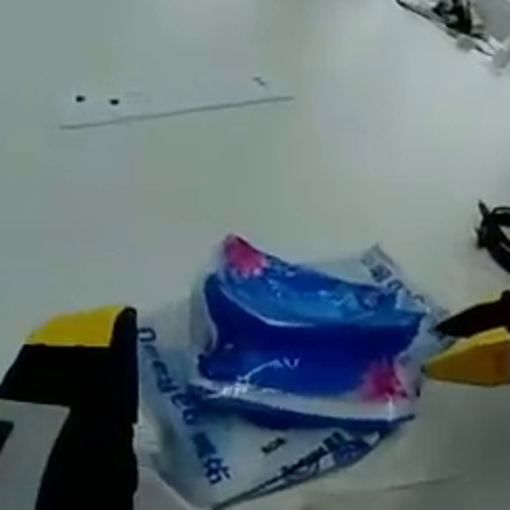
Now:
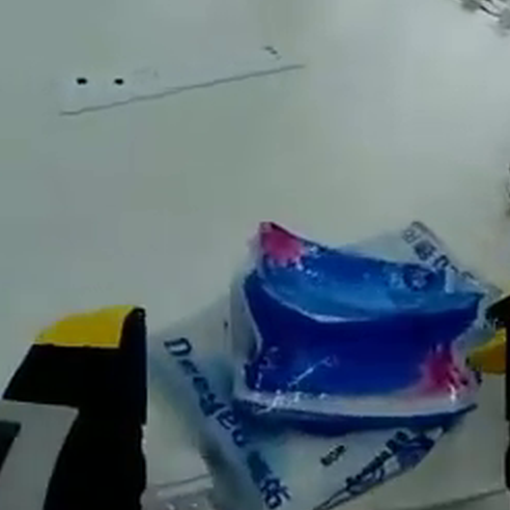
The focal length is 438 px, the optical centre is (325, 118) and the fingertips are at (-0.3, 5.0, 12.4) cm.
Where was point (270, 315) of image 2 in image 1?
[227, 315]
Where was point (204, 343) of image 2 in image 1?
[166, 333]
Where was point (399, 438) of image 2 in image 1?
[335, 438]
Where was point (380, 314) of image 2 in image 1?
[328, 322]
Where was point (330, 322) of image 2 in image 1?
[281, 326]
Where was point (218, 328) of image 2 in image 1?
[179, 321]
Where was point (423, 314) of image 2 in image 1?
[368, 326]
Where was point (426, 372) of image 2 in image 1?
[367, 380]
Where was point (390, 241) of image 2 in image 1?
[349, 263]
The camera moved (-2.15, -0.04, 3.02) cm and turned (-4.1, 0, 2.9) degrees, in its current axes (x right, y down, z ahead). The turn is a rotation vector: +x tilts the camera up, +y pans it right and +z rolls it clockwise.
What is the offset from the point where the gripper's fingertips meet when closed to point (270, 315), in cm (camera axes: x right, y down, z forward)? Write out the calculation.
Match in image 1: (227, 315)
Lens distortion: too large to triangulate
Depth by eye ~ 18.1 cm
Right of the camera ~ -2.5 cm
Down from the camera ~ 8.8 cm
From the fingertips = (right, down, depth) - fingertips = (-2.5, 8.8, 18.1) - (-0.3, 5.0, 12.4) = (-2.2, 3.8, 5.7) cm
If I closed now, would that point be between the fingertips? no
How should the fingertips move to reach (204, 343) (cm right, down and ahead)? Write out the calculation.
Match in image 1: (166, 333)
Lens distortion: too large to triangulate
Depth by eye ~ 16.8 cm
Right of the camera ~ -5.3 cm
Down from the camera ~ 9.8 cm
From the fingertips = (right, down, depth) - fingertips = (-5.3, 9.8, 16.8) - (-0.3, 5.0, 12.4) = (-5.0, 4.8, 4.4) cm
If I closed now, would that point be between the fingertips? no
